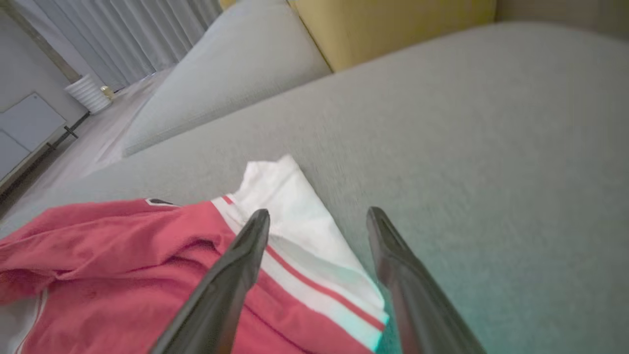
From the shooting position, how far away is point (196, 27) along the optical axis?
9.877ft

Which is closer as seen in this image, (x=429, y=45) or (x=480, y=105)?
(x=480, y=105)

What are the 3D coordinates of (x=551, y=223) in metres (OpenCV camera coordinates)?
(0.131, 0.015, 0.129)

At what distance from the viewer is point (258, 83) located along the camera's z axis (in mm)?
529

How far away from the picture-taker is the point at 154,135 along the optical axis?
556 millimetres

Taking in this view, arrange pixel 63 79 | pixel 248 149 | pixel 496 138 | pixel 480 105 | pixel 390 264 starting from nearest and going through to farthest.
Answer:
pixel 390 264 → pixel 496 138 → pixel 480 105 → pixel 248 149 → pixel 63 79

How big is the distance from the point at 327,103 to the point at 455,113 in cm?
13.6

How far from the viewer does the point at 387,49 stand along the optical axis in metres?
0.445

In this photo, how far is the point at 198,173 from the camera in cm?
26.4

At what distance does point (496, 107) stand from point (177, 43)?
3996mm

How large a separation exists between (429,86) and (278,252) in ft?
0.733

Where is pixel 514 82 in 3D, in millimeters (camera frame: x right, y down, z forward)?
(181, -104, 212)

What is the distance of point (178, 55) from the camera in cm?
319.1

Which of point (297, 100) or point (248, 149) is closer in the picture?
point (248, 149)

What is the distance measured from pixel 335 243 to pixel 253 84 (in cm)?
49.5

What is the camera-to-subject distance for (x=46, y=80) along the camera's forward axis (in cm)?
239.9

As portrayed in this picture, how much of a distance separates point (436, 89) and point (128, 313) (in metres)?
0.320

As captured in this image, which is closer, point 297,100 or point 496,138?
point 496,138

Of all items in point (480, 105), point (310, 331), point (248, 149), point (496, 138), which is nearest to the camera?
point (310, 331)

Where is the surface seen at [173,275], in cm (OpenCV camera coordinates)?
(-9.5, 5.3, 16.1)

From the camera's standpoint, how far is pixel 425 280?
0.071 meters

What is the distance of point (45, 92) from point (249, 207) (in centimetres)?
369.9

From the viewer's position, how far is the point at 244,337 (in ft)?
0.408
